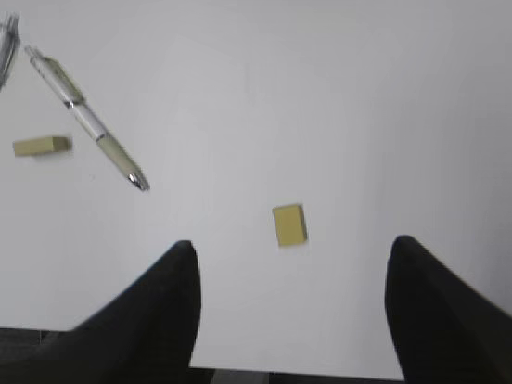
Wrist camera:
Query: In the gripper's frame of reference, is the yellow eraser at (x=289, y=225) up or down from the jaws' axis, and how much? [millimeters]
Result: down by 109mm
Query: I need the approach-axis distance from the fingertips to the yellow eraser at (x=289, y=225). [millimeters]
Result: 213mm
